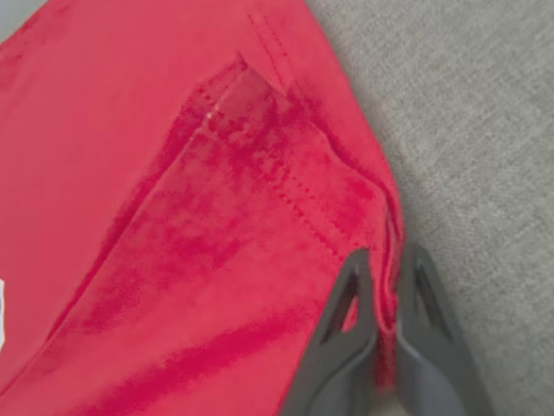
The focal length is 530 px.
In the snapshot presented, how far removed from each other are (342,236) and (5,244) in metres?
0.150

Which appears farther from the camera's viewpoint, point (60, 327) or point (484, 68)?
point (60, 327)

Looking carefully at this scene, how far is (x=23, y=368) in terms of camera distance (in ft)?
0.522

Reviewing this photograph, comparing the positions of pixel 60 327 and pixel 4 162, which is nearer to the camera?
pixel 60 327

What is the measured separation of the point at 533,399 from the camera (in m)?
0.080

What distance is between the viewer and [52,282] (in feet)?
0.589

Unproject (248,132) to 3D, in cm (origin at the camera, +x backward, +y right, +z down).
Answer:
(-13.0, -0.6, -1.8)

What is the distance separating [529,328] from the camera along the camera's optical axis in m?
0.084

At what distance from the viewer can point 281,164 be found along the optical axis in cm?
12.6

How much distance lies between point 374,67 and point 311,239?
4.5cm

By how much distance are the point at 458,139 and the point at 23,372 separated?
0.434 ft

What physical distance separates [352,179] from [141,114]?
0.094m

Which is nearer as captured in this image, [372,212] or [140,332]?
[372,212]

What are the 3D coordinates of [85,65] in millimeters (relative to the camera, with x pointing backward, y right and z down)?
(-220, -72, -55)

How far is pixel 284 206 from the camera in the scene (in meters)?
0.123

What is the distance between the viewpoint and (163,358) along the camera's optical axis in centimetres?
12.8

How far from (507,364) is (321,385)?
0.036 m

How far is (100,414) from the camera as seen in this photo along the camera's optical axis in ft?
0.441

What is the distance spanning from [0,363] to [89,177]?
2.52 inches

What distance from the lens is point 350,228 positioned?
110 millimetres

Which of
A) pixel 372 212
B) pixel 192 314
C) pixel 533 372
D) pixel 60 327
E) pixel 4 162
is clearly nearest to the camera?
pixel 533 372

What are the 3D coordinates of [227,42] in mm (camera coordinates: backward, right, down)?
(-164, -14, -50)

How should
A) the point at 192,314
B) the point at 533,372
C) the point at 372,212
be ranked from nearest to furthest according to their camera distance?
the point at 533,372 < the point at 372,212 < the point at 192,314
